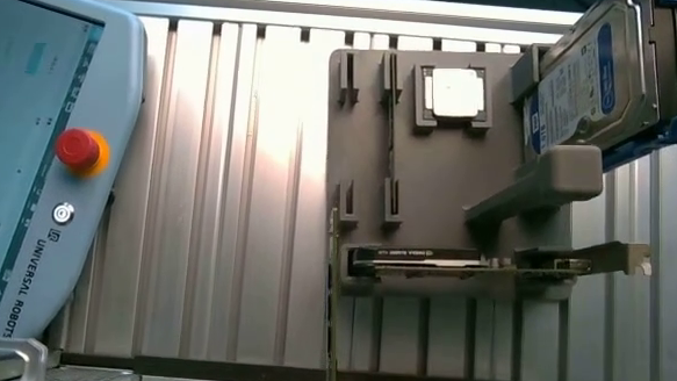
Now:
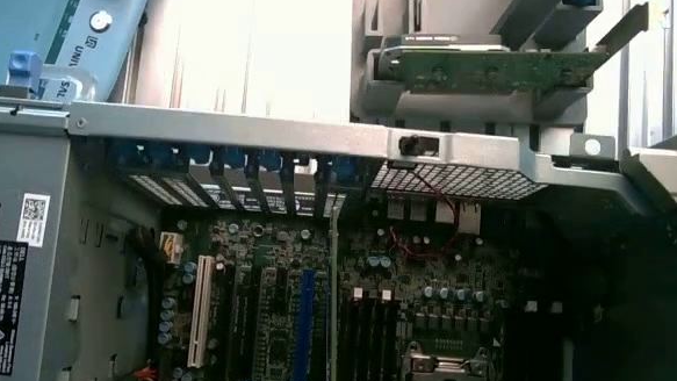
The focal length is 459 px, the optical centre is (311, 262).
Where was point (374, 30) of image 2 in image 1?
[349, 214]
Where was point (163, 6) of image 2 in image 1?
[131, 178]
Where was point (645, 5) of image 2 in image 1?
[624, 245]
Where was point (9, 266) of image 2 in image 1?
out of view
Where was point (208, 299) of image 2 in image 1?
out of view
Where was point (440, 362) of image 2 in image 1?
out of view
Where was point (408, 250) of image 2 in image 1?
out of view
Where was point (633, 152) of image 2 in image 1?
out of view
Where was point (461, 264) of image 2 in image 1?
out of view
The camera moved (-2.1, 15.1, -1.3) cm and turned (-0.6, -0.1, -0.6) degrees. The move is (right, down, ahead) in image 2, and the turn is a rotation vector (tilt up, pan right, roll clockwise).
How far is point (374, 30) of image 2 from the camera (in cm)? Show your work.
Same point in image 1: (349, 214)
Lens distortion: small
Without the rotation = (349, 214) rotated by (0.6, 0.1, 0.6) degrees = (350, 210)
Parallax in y = 210 - 30 = 180 px
Pixels from centre = 210 - 262 = -52 px
Depth = (focal length · move down - pixels from centre · move ahead) / parallax = (459 · 15.1 - (-52) · (-1.3)) / 180 = (6930.9 - 67.6) / 180 = 6863.3 / 180 = 38.1 cm
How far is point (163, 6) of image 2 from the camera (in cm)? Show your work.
Same point in image 1: (131, 178)
Lens distortion: small
Without the rotation = (131, 178) rotated by (0.6, 0.1, 0.6) degrees = (132, 171)
Parallax in y = 171 - 6 = 165 px
Pixels from centre = 171 - 262 = -91 px
Depth = (focal length · move down - pixels from centre · move ahead) / parallax = (459 · 15.1 - (-91) · (-1.3)) / 165 = (6930.9 - 118.3) / 165 = 6812.6 / 165 = 41.3 cm
